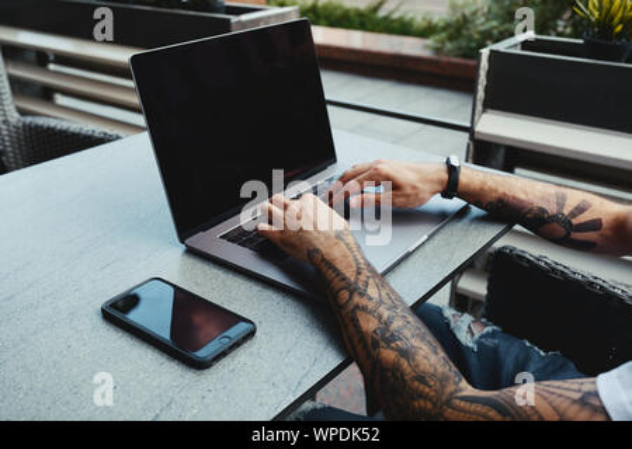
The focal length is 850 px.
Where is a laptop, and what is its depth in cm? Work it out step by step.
Location: (249, 141)
Endpoints: (162, 48), (384, 272)
Span in the image = √((384 - 162)² + (272 - 48)²) = 315 px
Physical span ≈ 38.6 cm
Distance = focal length × physical span / span in the image = 850 × 38.6 / 315 = 104.2 cm
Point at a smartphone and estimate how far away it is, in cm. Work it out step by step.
Location: (179, 322)
Endpoints: (106, 302), (243, 341)
Span in the image = √((243 - 106)² + (341 - 302)²) = 142 px
Physical span ≈ 14.7 cm
Distance = focal length × physical span / span in the image = 850 × 14.7 / 142 = 88.0 cm
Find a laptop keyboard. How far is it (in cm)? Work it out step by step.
Location: (259, 239)
Endpoints: (243, 247), (339, 176)
Span in the image = √((339 - 243)² + (247 - 176)²) = 119 px
Physical span ≈ 14.1 cm
Distance = focal length × physical span / span in the image = 850 × 14.1 / 119 = 100.7 cm
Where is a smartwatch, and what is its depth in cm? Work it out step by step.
Location: (452, 177)
Endpoints: (450, 198), (454, 156)
Span in the image = √((454 - 450)² + (198 - 156)²) = 42 px
Physical span ≈ 5.5 cm
Distance = focal length × physical span / span in the image = 850 × 5.5 / 42 = 111.3 cm
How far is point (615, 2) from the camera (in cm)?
136.4
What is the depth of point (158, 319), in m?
0.880
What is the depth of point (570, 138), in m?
1.378
